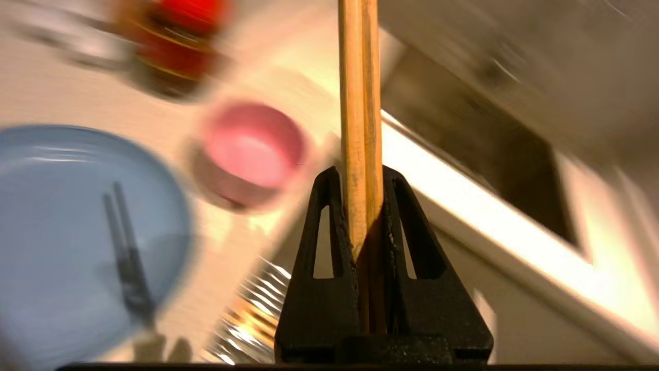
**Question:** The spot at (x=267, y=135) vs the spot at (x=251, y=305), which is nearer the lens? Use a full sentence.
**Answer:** Of the spot at (x=267, y=135) and the spot at (x=251, y=305), the camera is closer to the spot at (x=251, y=305).

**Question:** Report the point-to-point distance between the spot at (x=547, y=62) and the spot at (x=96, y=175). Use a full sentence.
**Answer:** The distance from the spot at (x=547, y=62) to the spot at (x=96, y=175) is 1107 mm.

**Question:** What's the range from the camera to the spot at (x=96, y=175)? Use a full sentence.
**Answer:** The scene depth at the spot at (x=96, y=175) is 301 mm.

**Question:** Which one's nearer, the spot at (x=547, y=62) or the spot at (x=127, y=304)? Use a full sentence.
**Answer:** Comparing the spot at (x=547, y=62) with the spot at (x=127, y=304), the nearer to the camera is the spot at (x=127, y=304).

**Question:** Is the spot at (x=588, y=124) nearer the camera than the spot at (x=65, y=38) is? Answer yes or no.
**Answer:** No

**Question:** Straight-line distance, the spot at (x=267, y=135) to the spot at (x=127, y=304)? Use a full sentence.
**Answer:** A string stretched from the spot at (x=267, y=135) to the spot at (x=127, y=304) would measure 222 mm.

